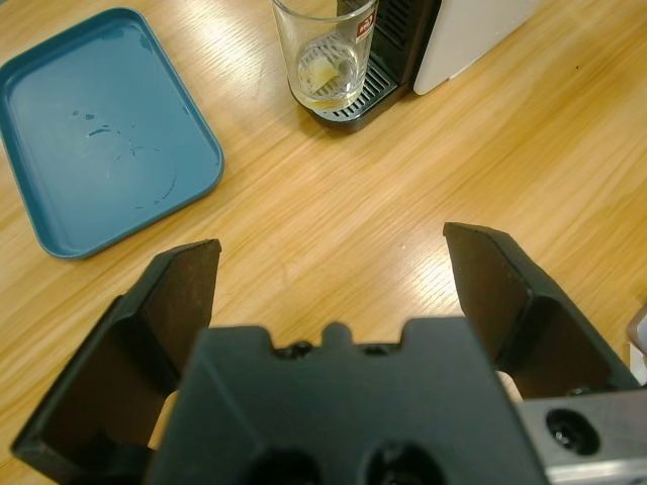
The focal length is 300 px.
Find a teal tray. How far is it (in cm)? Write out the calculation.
Pixel: (95, 121)
Edges: (15, 177), (184, 85)
Span in the image = sqrt((184 - 15)^2 + (177 - 85)^2) = 192 px
Real span ≈ 17.3 cm
Depth = focal length * real span / span in the image = 300 * 17.3 / 192 = 27.0 cm
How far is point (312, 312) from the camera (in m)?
0.25
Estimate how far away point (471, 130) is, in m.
0.29
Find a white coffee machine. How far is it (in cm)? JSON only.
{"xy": [460, 30], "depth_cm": 23.5}
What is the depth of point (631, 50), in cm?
31.2
